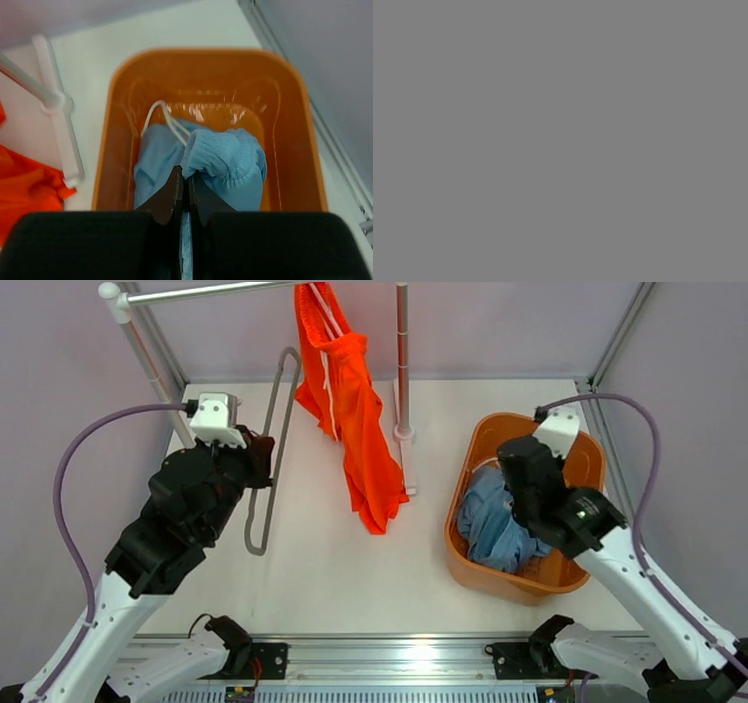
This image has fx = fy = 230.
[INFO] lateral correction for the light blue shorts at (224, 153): 2.2 cm to the right.
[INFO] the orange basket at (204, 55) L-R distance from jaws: 2.6 cm to the right.
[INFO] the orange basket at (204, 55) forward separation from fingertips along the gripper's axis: 23.5 cm.
